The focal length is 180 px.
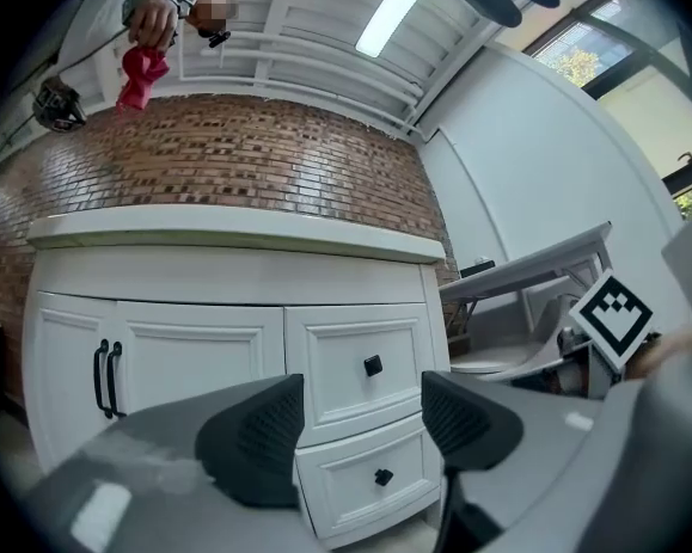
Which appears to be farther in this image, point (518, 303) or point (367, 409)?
point (518, 303)

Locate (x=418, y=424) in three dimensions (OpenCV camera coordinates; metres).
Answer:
(0.138, 0.289, 0.274)

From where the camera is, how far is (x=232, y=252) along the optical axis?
0.886 feet

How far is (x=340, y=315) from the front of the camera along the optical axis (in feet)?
0.977

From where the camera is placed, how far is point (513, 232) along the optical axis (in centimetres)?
81.5

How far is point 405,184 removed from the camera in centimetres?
124.6

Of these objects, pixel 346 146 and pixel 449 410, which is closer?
pixel 449 410

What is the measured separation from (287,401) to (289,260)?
9.88 inches

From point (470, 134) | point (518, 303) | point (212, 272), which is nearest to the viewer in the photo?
point (212, 272)

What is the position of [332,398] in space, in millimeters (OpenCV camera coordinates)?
(-23, 195, 256)

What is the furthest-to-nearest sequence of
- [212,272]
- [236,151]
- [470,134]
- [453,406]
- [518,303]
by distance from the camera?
[470,134] > [236,151] > [518,303] > [212,272] > [453,406]

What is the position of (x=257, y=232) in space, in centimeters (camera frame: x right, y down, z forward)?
(-13.4, -6.7, 25.6)

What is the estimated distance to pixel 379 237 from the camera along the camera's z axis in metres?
0.336

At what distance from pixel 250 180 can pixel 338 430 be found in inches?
42.42

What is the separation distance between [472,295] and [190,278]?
843mm

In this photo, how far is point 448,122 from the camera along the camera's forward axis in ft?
3.845

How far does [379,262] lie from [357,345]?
169 mm

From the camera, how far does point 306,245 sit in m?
0.298

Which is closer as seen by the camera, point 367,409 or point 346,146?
point 367,409

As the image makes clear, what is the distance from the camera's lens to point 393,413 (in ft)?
0.889

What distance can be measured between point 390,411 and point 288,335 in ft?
0.737

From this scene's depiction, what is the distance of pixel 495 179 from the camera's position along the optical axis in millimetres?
896

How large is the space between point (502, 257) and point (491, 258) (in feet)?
0.231
